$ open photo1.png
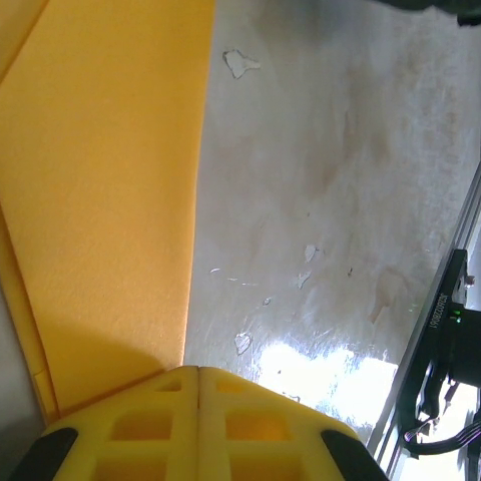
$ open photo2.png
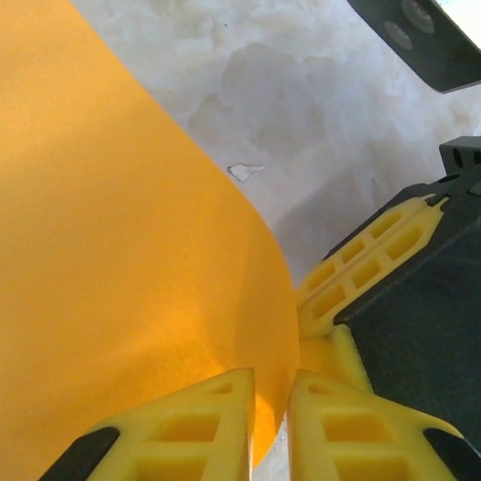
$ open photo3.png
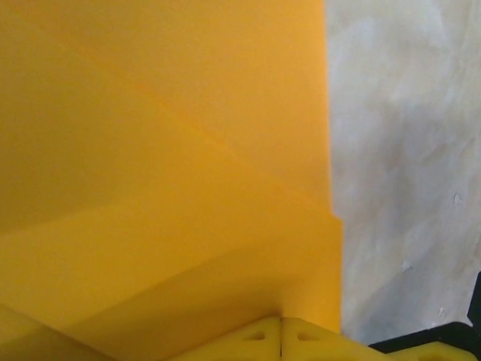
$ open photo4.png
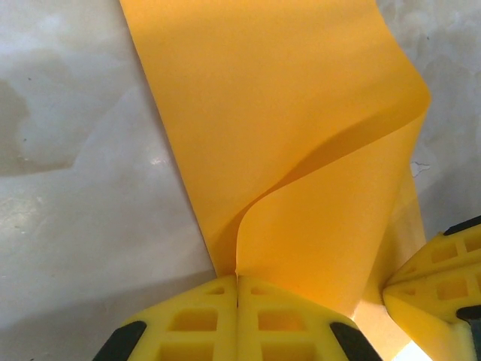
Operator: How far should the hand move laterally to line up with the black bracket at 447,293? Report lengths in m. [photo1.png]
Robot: 0.216 right
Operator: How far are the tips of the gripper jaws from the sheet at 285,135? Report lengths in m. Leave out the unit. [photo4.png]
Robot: 0.053
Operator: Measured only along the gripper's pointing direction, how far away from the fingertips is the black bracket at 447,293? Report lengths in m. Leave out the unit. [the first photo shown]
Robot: 0.217
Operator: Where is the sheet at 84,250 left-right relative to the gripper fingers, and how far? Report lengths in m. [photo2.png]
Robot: 0.055 left
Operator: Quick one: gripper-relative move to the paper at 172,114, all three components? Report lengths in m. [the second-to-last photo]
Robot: 0.017 left, 0.059 up, 0.012 back
